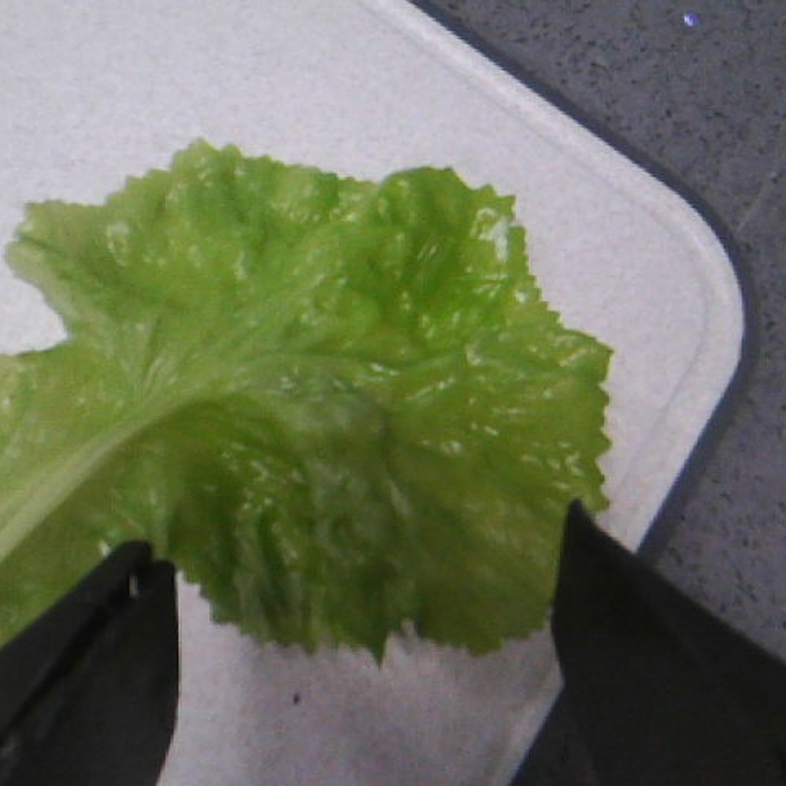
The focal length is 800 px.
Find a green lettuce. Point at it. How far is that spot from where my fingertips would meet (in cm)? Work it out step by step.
Where the fingertips would meet: at (367, 595), depth ~ 11.7 cm
Green lettuce: at (316, 385), depth ~ 16.0 cm
Forward = object depth - fingertip depth = 16.0 - 11.7 = 4.3 cm
Right of the fingertips ~ -0.9 cm
Down from the fingertips ~ -3.0 cm
Distance = sqrt(forward**2 + right**2 + down**2) = sqrt(4.3**2 + (-0.9)**2 + (-3.0)**2) = 5.3 cm
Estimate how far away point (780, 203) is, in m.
0.23
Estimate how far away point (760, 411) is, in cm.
21.2
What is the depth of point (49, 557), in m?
0.15
